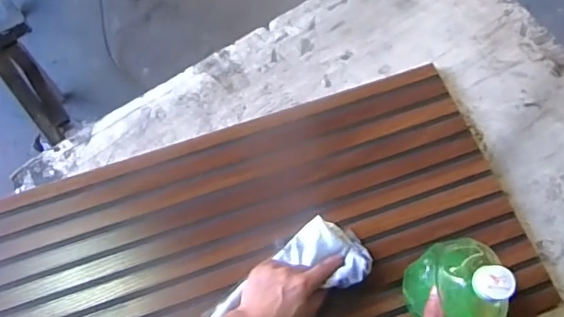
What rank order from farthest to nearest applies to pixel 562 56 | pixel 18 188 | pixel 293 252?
pixel 562 56
pixel 18 188
pixel 293 252

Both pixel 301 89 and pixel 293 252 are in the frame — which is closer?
pixel 293 252

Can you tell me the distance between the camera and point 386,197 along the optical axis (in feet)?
2.24

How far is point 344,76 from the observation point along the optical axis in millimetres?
758

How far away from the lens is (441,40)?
78.5cm

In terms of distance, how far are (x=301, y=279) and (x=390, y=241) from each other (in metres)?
0.16

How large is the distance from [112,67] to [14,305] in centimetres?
128.7

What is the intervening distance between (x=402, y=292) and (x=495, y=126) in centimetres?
28.7

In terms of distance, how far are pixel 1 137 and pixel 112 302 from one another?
4.117ft

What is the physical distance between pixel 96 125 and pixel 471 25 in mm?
589

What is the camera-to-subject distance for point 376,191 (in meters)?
0.69

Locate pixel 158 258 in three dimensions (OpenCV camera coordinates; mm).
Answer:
(-164, 133, 648)

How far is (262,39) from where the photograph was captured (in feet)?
2.57

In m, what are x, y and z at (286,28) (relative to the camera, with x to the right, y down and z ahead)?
(0.007, -0.199, 0.792)

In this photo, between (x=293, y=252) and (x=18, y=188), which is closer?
(x=293, y=252)

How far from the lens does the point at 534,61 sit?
0.77 meters

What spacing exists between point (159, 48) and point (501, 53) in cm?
133.6

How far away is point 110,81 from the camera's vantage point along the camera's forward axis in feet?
5.77

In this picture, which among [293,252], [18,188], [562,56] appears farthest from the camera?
[562,56]

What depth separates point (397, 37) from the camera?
786 millimetres

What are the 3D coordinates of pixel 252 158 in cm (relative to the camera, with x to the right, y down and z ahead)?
(-4.2, 0.1, 69.6)

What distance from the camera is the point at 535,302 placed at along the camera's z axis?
62.6cm

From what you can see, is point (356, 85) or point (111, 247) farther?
point (356, 85)
